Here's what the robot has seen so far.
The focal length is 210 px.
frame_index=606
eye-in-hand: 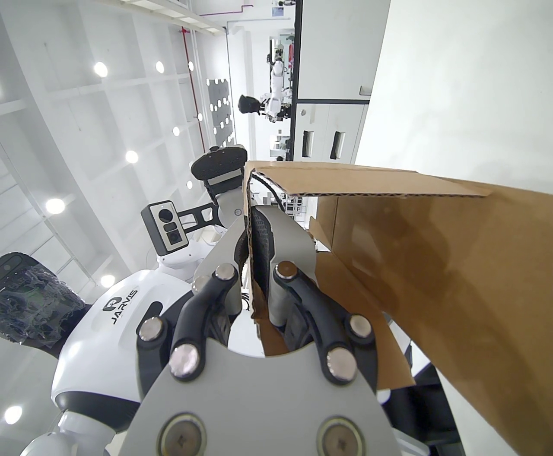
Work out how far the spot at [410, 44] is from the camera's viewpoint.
35.7 cm

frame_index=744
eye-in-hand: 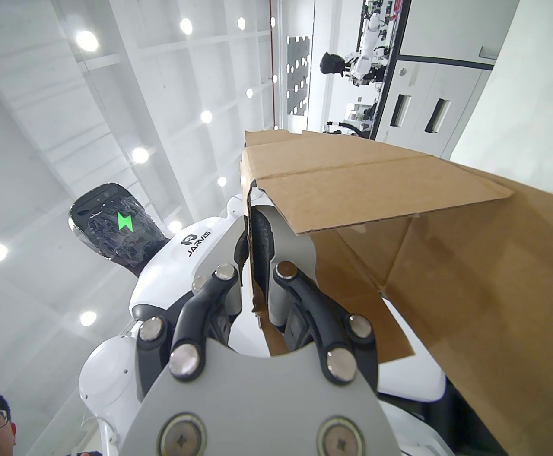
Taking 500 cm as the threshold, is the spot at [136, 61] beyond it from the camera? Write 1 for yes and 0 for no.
0

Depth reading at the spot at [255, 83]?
572.2 cm

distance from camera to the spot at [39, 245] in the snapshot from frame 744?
255.2 cm

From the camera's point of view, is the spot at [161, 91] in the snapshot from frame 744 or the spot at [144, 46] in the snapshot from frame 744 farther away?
the spot at [161, 91] in the snapshot from frame 744

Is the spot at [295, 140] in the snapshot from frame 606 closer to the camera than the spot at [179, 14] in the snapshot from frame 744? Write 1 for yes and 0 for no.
1

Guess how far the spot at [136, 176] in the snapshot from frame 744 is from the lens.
342.5 cm

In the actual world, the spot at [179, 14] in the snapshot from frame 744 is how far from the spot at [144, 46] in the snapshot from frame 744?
101.1 cm

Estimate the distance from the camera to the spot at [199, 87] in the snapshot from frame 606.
630.3 cm

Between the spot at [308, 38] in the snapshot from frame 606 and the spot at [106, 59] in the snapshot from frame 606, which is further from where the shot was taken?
the spot at [106, 59] in the snapshot from frame 606

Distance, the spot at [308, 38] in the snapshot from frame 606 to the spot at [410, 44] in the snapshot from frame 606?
45.0 cm

